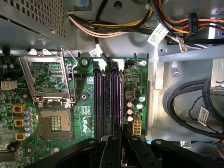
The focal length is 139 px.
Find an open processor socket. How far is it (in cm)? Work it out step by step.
Location: (55, 122)
Endpoints: (39, 124), (71, 124)
Size in pixels = 71 - 39 = 32 px
Physical size ≈ 4.1 cm
Distance from the camera = focal length × physical size / size in pixels = 139 × 4.1 / 32 = 17.8 cm
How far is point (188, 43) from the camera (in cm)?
15.1
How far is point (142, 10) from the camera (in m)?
0.171
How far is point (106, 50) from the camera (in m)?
0.176
